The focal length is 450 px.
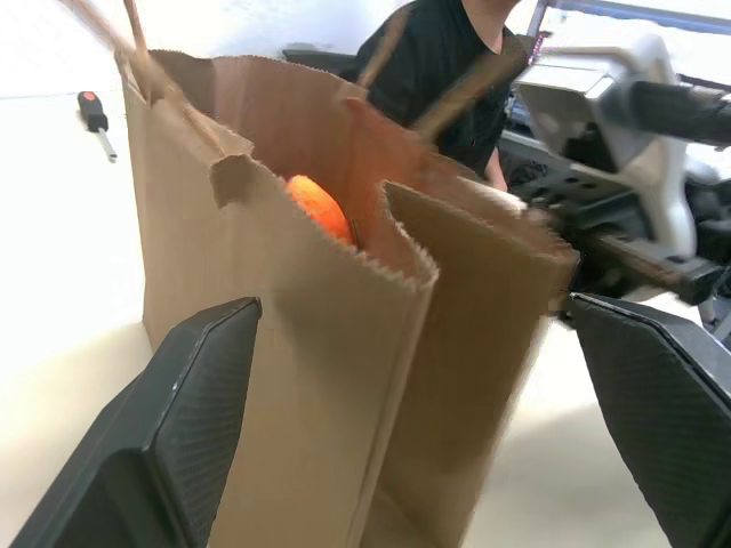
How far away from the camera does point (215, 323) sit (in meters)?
0.08

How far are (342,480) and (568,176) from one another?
5.90 inches

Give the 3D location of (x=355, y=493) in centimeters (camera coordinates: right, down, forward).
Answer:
(-0.2, 5.1, 10.6)

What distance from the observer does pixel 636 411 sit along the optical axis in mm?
76

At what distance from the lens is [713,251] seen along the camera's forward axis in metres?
0.17

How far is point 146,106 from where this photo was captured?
6.50 inches

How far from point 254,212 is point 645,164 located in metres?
0.14

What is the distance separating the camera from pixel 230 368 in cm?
7.9

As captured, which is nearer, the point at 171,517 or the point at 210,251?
the point at 171,517

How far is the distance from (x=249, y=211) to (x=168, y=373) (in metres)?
0.06

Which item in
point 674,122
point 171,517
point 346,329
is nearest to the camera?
point 171,517

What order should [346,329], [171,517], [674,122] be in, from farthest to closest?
[674,122], [346,329], [171,517]

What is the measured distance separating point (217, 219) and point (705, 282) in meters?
0.14

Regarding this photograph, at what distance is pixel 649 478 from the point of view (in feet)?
0.24

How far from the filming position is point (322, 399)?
4.13 inches

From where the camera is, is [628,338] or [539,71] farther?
[539,71]

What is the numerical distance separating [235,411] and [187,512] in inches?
0.81

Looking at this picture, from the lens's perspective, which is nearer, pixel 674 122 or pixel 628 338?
pixel 628 338

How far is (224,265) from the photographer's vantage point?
13.0cm

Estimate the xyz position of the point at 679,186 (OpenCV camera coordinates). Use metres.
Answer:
(0.119, -0.034, 0.166)

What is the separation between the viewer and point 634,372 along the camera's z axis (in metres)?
0.08

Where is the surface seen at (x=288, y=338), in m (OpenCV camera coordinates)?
(-0.018, 0.015, 0.110)
